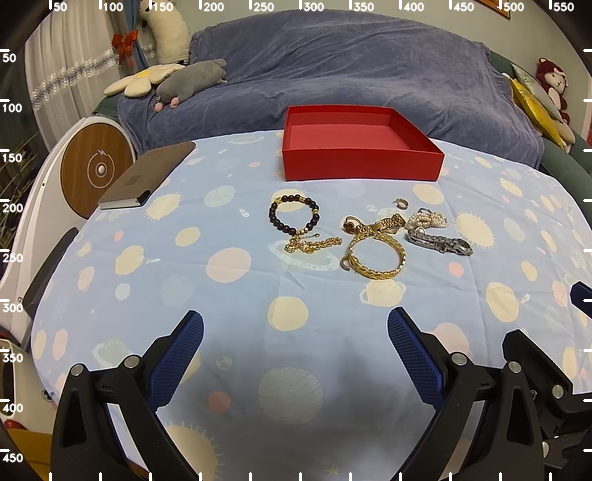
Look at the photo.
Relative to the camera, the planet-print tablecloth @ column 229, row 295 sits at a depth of 0.205 m.
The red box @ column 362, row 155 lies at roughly 0.282 m from the camera.
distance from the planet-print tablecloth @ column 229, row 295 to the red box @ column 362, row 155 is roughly 0.239 m
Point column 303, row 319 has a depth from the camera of 0.186 m.
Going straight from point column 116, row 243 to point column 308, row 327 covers 0.300 m.
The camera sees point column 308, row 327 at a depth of 0.181 m.
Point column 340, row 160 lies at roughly 0.290 m from the camera.
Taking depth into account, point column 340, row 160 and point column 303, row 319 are 0.213 m apart.
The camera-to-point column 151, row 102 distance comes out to 0.819 m.
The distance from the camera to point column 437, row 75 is 0.809 m.
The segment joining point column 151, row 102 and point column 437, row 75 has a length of 1.535 m.
